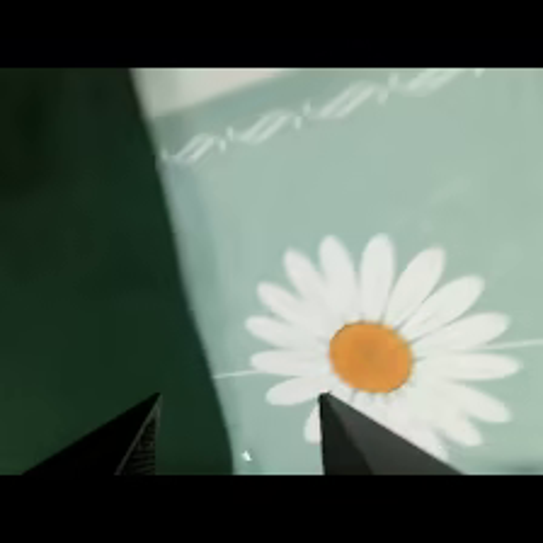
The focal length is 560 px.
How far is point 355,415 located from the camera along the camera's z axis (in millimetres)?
172

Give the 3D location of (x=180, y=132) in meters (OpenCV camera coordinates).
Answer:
(-0.025, -0.076, 0.248)

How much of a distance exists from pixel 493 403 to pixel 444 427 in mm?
25

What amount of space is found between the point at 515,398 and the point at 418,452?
0.118 meters

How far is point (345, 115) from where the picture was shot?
0.221 m

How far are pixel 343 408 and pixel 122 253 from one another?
0.496 ft

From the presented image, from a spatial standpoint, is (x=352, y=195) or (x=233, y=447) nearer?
(x=352, y=195)

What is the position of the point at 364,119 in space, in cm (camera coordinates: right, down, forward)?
(5.1, -7.2, 21.9)

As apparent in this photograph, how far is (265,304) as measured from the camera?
265 millimetres

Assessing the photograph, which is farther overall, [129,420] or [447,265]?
[447,265]

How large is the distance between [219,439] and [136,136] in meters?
0.167

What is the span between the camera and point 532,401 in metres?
0.235

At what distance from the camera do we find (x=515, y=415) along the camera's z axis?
0.789ft

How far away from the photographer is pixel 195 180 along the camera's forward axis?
0.254 metres

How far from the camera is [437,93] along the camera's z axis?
207 mm

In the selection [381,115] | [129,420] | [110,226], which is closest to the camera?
[129,420]

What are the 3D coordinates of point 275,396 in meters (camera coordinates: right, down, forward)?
(0.020, 0.048, 0.284)

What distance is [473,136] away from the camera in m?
0.208

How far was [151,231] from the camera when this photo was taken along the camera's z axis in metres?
0.272

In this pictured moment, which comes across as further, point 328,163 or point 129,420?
point 328,163

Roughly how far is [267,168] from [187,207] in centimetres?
4.4

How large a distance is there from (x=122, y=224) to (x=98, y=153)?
3.5cm

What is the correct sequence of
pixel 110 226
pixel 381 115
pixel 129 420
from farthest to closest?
pixel 110 226 → pixel 381 115 → pixel 129 420
